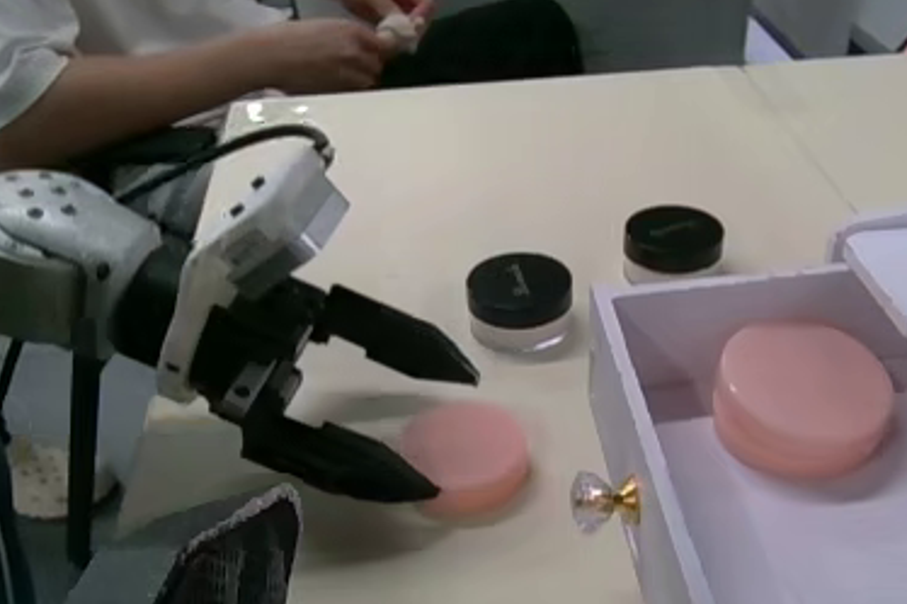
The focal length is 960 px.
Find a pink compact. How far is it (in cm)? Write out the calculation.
Location: (803, 396)
Edge pixels: (714, 401), (893, 401)
Apparent size = 893 - 714 = 179 px
Physical size ≈ 5.3 cm
Depth = focal length * physical size / apparent size = 960 * 5.3 / 179 = 28.4 cm
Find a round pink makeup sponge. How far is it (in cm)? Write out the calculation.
Location: (469, 447)
Edge pixels: (423, 474), (523, 437)
Apparent size = sqrt((523 - 423)^2 + (474 - 437)^2) = 107 px
Physical size ≈ 4.4 cm
Depth = focal length * physical size / apparent size = 960 * 4.4 / 107 = 39.5 cm
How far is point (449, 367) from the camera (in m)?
0.415
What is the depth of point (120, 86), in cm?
83.8
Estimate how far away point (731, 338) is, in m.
0.307
